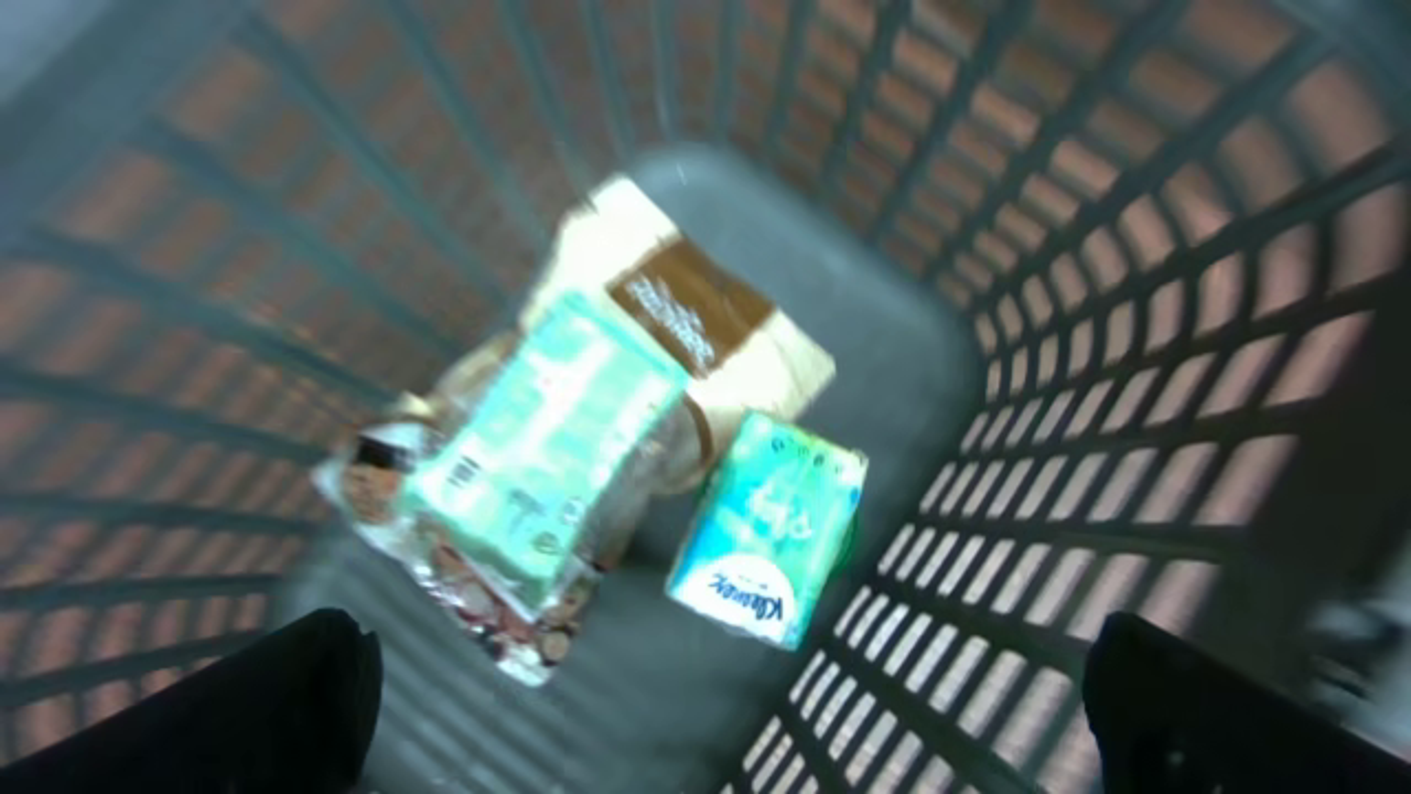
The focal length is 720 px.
Operator: The teal box at (777,510): how wide?
a) 1.1cm
b) 0.5cm
c) 5.1cm
d) 2.3cm
Robot: c) 5.1cm
Operator: Longest visible extent of the teal box at (777,510)?
a) 10.8cm
b) 15.8cm
c) 7.4cm
d) 23.1cm
Robot: c) 7.4cm
Operator: Need depth of the teal box at (777,510) from the camera.
a) 25.9cm
b) 49.6cm
Robot: a) 25.9cm
